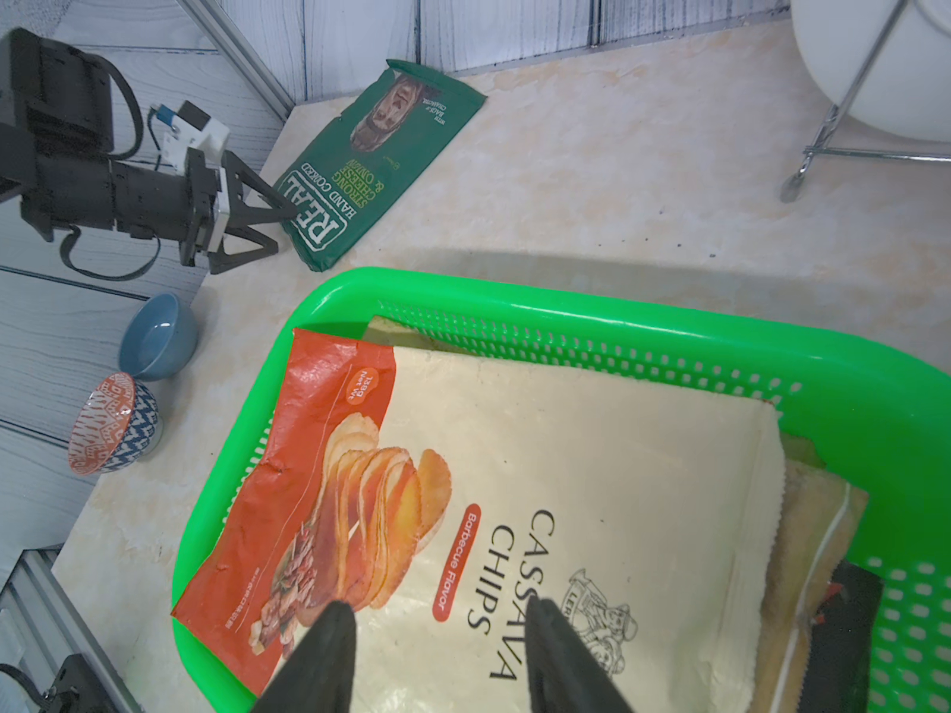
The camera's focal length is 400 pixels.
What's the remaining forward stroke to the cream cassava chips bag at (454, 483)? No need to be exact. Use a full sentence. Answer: Along the gripper's pointing direction, the cream cassava chips bag at (454, 483) lies ahead of the fingertips by 0.10 metres.
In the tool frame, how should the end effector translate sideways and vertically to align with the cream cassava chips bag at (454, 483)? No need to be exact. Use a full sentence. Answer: It's 0.01 metres right and 0.05 metres down in the gripper's frame.
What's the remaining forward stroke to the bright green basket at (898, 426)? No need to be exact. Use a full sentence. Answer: Along the gripper's pointing direction, the bright green basket at (898, 426) lies ahead of the fingertips by 0.06 metres.
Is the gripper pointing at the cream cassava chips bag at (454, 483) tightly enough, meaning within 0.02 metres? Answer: Nope
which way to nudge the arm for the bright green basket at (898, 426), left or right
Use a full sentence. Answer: Compared with the jaws, the bright green basket at (898, 426) is off to the right.
